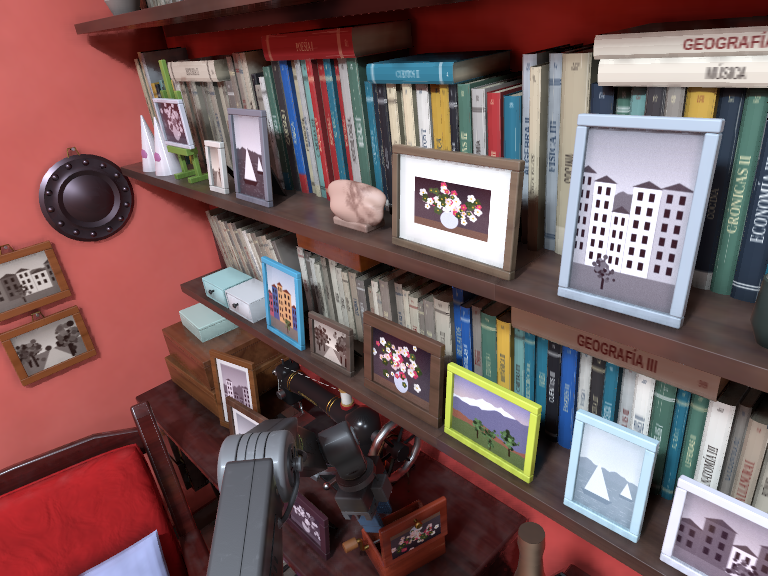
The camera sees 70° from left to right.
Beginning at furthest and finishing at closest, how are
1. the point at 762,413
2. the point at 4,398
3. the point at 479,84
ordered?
the point at 4,398
the point at 479,84
the point at 762,413

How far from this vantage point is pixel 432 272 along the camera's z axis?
69.3cm

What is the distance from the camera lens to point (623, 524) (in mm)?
650

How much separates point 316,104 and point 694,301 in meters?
0.635

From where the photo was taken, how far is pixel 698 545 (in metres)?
0.586

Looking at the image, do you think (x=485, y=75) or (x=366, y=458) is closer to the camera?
(x=485, y=75)

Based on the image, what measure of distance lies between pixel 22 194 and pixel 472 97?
3.908 ft

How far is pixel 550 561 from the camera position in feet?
3.647

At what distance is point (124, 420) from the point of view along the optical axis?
166.9 centimetres

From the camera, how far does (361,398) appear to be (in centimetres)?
95.8

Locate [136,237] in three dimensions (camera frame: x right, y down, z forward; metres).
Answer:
(-0.702, -0.143, 1.549)

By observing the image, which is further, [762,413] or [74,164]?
[74,164]

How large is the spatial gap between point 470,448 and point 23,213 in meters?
1.225

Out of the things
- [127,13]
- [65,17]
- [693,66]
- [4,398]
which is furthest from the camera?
[4,398]

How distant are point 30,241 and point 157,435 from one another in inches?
23.26

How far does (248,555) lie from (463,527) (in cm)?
69.2

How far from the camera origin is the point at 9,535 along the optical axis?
1085mm

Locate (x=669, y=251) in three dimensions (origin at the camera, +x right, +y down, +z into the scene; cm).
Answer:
(25.8, -3.3, 49.3)

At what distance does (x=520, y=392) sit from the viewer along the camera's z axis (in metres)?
0.822

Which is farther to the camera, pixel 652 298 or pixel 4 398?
pixel 4 398

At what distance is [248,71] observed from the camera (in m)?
1.021

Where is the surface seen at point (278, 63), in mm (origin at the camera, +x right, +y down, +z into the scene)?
(-183, -389, 945)

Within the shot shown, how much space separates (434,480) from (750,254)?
2.785ft
